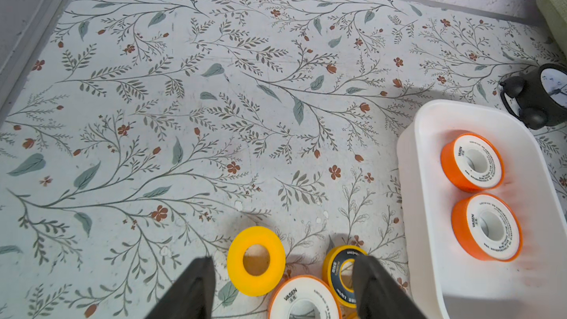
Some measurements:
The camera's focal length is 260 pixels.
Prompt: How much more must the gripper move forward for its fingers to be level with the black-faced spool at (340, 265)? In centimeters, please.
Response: 12.2 centimeters

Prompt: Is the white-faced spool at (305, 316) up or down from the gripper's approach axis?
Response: Down

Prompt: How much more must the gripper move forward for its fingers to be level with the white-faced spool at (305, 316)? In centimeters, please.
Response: 9.4 centimeters

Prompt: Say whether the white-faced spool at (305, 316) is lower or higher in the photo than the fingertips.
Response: Lower

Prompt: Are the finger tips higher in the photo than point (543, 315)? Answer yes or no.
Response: Yes

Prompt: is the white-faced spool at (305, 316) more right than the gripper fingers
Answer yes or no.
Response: Yes

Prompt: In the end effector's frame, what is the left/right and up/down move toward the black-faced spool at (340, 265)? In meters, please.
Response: Right by 0.052 meters, then down by 0.165 meters

